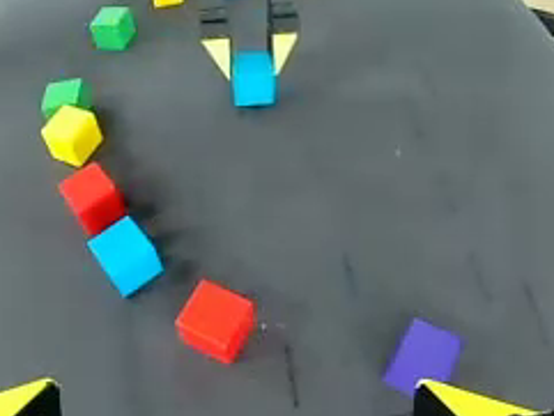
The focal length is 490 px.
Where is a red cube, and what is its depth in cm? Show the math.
Position in the image: (217, 320)
Edges: (186, 306), (246, 336)
Size in the image = √((246 - 186)² + (336 - 306)²) = 67 px
Actual size ≈ 3.5 cm
Distance from the camera = focal length × actual size / size in the image = 490 × 3.5 / 67 = 25.6 cm
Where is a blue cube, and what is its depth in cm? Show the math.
Position in the image: (125, 247)
Edges: (108, 227), (146, 284)
Size in the image = √((146 - 108)² + (284 - 227)²) = 69 px
Actual size ≈ 4.0 cm
Distance from the camera = focal length × actual size / size in the image = 490 × 4.0 / 69 = 28.4 cm
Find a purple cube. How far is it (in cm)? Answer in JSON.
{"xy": [426, 355], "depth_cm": 22.9}
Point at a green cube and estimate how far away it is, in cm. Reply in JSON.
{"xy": [113, 28], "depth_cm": 40.5}
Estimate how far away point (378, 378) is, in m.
0.254
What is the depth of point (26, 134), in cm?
37.1
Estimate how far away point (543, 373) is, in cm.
24.6
